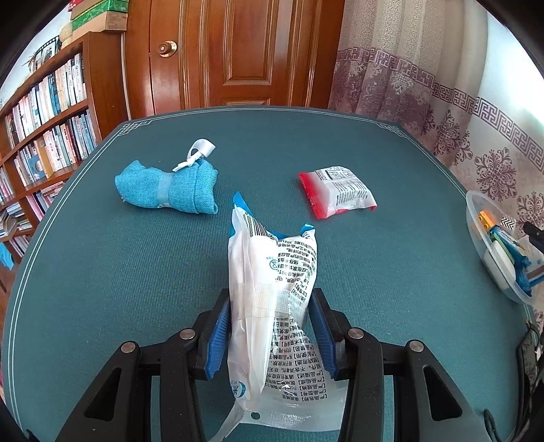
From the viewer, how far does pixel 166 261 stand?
0.502 feet

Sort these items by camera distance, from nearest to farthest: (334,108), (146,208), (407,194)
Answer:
1. (146,208)
2. (407,194)
3. (334,108)

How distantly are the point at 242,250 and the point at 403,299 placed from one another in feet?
0.455

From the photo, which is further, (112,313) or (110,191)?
(110,191)

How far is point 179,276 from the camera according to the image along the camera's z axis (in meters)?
0.147

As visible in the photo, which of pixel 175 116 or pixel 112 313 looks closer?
pixel 112 313

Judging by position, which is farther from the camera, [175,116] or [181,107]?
[181,107]

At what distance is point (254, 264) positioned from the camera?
0.103 meters

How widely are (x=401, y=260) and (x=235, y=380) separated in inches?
6.76

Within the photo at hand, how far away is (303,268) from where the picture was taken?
0.356 ft

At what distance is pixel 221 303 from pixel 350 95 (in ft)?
2.081

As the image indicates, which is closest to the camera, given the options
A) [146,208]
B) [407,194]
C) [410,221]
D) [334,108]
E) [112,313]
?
[112,313]

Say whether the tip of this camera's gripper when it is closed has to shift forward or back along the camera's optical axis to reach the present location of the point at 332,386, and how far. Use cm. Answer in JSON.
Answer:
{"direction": "back", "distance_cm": 5.6}

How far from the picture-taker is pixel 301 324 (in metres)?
0.097

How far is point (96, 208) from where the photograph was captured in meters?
0.184

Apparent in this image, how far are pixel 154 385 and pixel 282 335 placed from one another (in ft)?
0.308

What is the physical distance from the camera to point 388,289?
0.152 meters

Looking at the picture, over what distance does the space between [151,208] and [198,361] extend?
0.175 meters

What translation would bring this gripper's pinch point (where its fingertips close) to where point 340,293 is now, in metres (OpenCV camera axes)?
(0.051, 0.007, 0.018)

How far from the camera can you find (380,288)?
152 mm

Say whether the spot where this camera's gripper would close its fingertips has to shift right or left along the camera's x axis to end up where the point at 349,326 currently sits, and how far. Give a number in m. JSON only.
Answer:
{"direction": "right", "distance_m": 0.033}

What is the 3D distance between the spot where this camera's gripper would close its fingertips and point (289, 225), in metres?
0.074

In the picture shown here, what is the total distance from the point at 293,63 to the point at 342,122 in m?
0.473

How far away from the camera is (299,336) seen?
0.299 feet

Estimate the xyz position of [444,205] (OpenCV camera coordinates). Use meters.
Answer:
(0.265, -0.051, 0.242)

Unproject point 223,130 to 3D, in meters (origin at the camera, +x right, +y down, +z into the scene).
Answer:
(-0.085, -0.182, 0.312)

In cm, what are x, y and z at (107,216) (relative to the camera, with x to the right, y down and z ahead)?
(-18.5, -2.5, 17.8)
